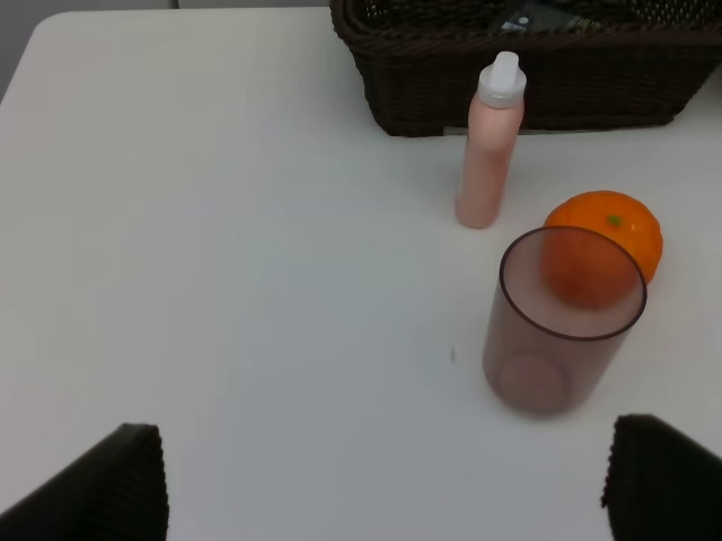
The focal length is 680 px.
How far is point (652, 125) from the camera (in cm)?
53.5
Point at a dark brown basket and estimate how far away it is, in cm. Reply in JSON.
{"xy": [630, 72], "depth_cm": 47.3}
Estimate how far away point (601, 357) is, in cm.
32.6
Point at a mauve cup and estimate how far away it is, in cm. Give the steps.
Pixel: (570, 298)
Edges: (547, 414), (583, 229)
Size in the image = sqrt((583 - 547)^2 + (414 - 229)^2) = 188 px
Real size: about 10.5 cm
Depth = focal length * real size / size in the image = 680 * 10.5 / 188 = 38.0 cm
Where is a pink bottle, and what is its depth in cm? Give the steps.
Pixel: (498, 104)
Edges: (469, 134), (514, 145)
Size in the image = sqrt((514 - 469)^2 + (145 - 134)^2) = 46 px
Real size: about 2.8 cm
Depth = focal length * real size / size in the image = 680 * 2.8 / 46 = 41.4 cm
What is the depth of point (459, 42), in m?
0.447
